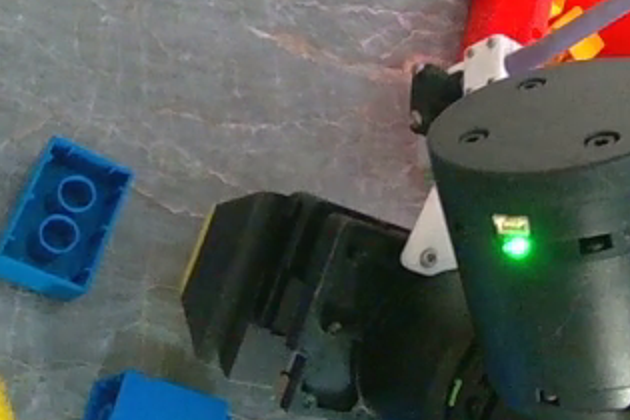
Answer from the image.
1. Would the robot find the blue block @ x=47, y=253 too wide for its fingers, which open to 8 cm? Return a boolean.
false
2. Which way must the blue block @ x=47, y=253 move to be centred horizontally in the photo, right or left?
right
